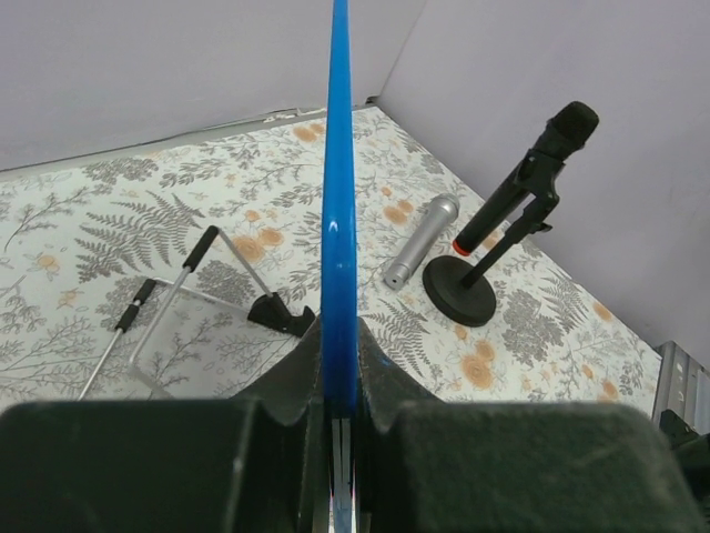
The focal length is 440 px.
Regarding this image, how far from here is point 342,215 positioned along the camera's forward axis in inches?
3.45

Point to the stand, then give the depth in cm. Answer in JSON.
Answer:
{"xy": [460, 293], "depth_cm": 59.1}

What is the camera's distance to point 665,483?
30 millimetres

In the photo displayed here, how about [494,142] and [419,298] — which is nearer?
[419,298]

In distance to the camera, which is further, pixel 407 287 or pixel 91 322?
pixel 407 287

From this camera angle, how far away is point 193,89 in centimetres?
57.2

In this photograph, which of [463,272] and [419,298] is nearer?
[419,298]

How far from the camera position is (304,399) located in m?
0.08

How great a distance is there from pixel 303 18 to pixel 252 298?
431 mm

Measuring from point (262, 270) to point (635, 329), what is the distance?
0.71m

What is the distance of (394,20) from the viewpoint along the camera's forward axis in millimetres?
789

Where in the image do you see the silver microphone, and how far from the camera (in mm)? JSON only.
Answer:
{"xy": [421, 239], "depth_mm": 607}

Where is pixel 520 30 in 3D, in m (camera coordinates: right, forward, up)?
(0.298, 0.734, 0.409)

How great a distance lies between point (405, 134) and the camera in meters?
0.87

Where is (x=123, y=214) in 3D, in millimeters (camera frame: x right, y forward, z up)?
(-237, 461, 59)

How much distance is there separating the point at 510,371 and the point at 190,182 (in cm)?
47.0

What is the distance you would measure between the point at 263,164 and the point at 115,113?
192 mm

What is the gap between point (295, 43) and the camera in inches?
25.80

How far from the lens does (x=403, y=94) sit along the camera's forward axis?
2.987 feet
